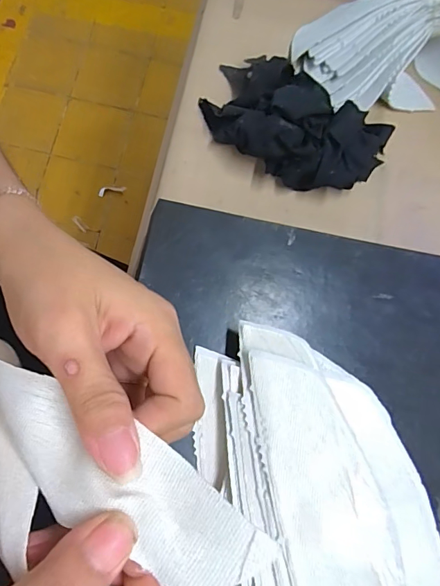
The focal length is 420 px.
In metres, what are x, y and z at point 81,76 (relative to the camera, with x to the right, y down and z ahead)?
(-0.418, -0.634, 1.162)

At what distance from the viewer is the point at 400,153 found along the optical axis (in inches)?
15.29

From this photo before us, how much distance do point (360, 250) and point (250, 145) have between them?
0.379 ft

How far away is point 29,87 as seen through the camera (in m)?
1.148

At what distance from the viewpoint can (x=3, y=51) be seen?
1.181 metres

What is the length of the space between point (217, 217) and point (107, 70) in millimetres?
1127

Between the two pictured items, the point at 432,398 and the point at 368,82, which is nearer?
the point at 432,398

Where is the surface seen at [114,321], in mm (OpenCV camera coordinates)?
(-44, 11, 162)

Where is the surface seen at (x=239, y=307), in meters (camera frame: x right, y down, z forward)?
(0.008, 0.010, 0.303)

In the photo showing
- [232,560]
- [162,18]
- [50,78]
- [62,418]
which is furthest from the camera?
[162,18]

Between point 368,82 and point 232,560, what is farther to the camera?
point 368,82

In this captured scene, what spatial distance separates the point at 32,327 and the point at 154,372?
4.9 cm

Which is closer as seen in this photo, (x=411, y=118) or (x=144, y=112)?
(x=411, y=118)

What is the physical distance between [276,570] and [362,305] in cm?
18.1

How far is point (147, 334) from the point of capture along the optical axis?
0.162 meters

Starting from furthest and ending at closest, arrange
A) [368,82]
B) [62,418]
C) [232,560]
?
[368,82]
[62,418]
[232,560]

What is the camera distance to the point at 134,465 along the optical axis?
0.143 meters

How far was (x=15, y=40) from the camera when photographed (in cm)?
118.5

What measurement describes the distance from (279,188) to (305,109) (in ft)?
0.202

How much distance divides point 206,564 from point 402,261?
269mm

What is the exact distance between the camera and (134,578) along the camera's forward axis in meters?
0.143

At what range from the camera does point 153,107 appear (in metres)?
1.189

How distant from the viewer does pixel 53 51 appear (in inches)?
46.34
